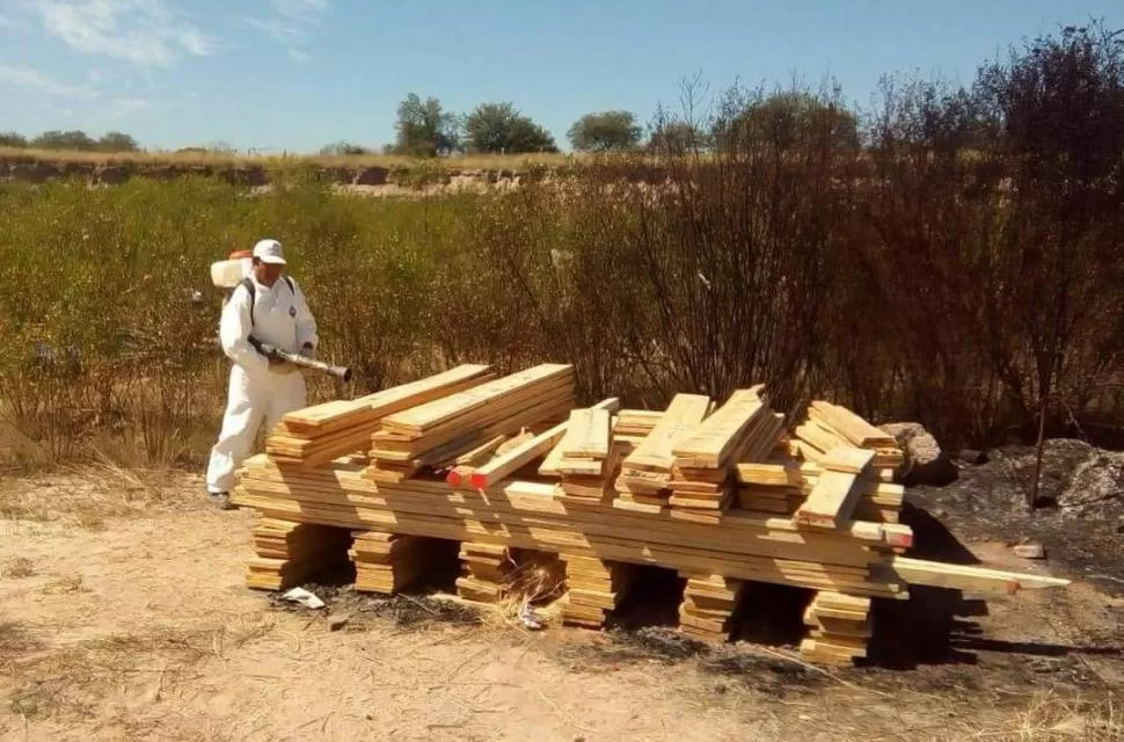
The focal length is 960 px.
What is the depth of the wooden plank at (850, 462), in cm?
506.6
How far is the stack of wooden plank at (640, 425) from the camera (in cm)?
595.7
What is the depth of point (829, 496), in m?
4.53
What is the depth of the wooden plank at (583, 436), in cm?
514.1
